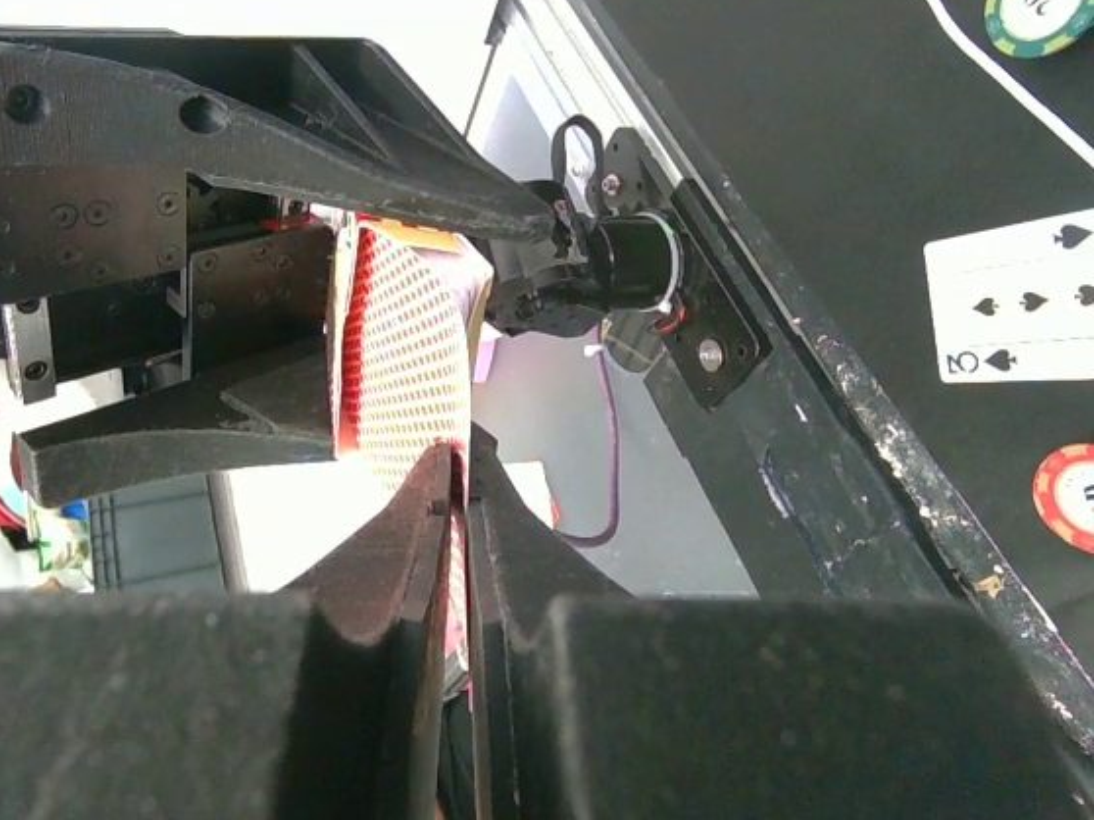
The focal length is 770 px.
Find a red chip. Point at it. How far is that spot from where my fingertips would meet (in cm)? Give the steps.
Where the fingertips would meet: pixel (459, 459), depth ≈ 14.9 cm
Red chip: pixel (1065, 475), depth ≈ 29.0 cm
Ahead = object depth − fingertip depth = 29.0 − 14.9 = 14.1 cm
Right of the fingertips ≈ 23.0 cm
Down from the fingertips ≈ 2.6 cm
Straight-line distance = √(ahead² + right² + down²) = √(14.1² + 23.0² + 2.6²) = 27.1 cm
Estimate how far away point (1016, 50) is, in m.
0.28
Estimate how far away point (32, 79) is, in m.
0.15
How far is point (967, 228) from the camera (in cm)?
32.6
